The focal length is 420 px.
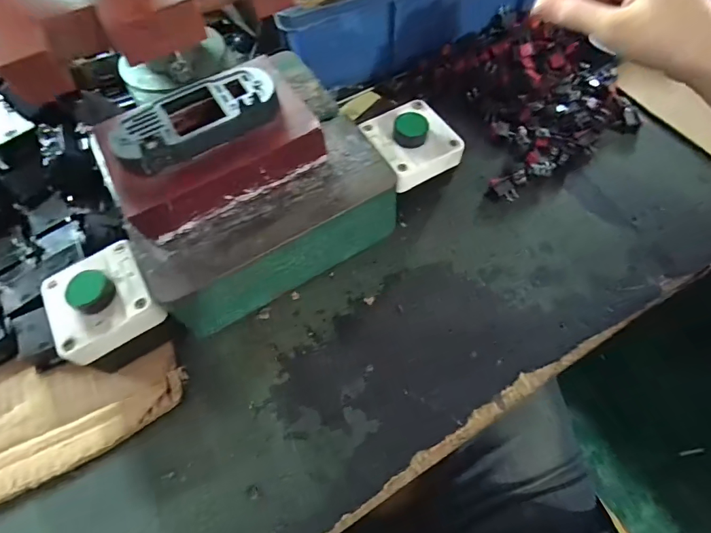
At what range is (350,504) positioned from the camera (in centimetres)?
27.3

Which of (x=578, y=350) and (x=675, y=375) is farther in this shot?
(x=675, y=375)

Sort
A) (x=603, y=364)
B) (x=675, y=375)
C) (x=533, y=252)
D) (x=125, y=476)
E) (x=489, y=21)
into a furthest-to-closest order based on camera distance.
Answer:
(x=603, y=364)
(x=675, y=375)
(x=489, y=21)
(x=533, y=252)
(x=125, y=476)

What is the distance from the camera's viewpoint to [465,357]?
319 millimetres

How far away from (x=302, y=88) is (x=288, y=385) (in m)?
0.250

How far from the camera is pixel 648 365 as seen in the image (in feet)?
3.109

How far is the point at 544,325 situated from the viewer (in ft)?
1.055

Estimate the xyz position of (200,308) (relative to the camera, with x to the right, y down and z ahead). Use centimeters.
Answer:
(-11.1, 3.1, 30.1)

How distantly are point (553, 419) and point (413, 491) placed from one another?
0.535ft

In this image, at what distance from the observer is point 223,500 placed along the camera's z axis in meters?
0.277

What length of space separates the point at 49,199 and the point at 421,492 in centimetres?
44.4

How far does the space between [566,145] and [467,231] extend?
124 millimetres

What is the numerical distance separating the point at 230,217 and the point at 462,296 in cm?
19.1

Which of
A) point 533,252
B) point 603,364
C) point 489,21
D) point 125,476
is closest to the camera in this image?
point 125,476

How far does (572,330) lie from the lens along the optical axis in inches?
12.52

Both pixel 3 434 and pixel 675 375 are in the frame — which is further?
pixel 675 375

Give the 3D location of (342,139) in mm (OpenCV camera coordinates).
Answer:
(-11, -102, 336)

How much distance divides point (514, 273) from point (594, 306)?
2.52 inches

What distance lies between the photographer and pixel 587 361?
1047mm

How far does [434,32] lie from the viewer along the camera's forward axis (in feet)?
1.393

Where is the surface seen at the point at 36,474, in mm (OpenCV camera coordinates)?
(-216, 140, 282)

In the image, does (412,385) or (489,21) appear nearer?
(412,385)
